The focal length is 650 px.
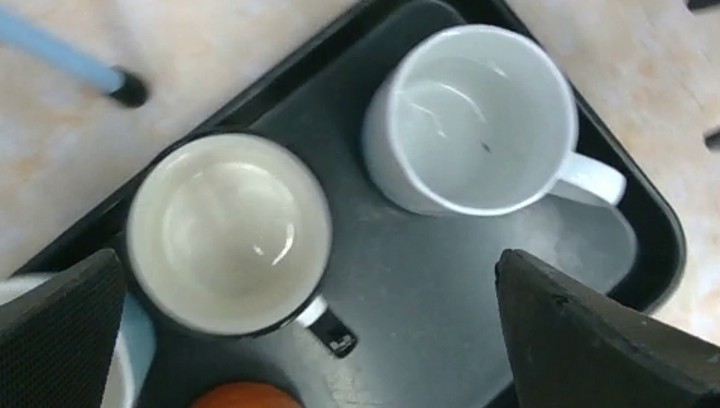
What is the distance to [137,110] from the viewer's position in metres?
0.36

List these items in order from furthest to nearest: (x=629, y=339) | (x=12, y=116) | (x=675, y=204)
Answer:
(x=675, y=204) → (x=12, y=116) → (x=629, y=339)

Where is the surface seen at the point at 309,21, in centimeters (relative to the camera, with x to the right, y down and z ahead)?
(-3.0, -10.7, 37.6)

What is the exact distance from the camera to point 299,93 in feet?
1.22

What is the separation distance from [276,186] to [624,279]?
235 millimetres

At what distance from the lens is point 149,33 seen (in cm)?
35.9

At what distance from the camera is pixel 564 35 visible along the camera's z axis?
0.40m

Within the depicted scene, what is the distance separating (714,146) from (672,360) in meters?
0.23

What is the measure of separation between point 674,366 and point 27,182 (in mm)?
344

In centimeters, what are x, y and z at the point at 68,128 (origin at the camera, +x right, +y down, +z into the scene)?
(-16.3, -4.2, 34.9)

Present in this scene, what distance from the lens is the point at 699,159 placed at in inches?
16.34

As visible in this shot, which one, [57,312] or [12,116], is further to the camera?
[12,116]

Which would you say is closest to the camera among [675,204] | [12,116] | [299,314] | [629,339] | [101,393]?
[629,339]

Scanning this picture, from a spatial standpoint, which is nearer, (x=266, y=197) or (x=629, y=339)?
(x=629, y=339)

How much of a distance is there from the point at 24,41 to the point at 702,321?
405 mm

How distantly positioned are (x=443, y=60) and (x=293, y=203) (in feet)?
0.39

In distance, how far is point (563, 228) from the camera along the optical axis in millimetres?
397

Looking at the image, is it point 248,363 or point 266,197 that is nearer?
point 266,197

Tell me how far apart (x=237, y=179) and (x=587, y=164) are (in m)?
0.17

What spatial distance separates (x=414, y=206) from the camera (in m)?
0.34

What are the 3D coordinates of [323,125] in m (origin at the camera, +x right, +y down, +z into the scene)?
(-0.022, -0.046, 0.374)

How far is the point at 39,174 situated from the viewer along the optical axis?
0.34 m

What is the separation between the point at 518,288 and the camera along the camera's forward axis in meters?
0.14
